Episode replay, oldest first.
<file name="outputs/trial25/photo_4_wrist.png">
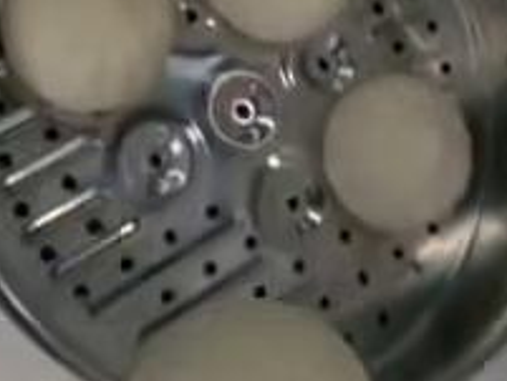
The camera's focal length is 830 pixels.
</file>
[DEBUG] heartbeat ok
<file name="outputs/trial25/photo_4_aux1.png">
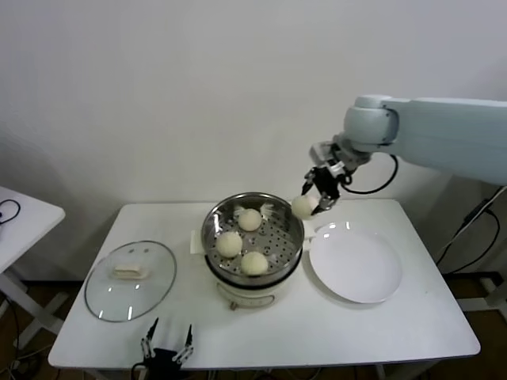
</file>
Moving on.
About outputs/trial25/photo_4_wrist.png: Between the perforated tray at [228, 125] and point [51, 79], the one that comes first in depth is point [51, 79].
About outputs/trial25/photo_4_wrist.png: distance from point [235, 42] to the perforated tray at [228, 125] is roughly 4.1 cm
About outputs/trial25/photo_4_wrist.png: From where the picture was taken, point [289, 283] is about 41.3 cm away.
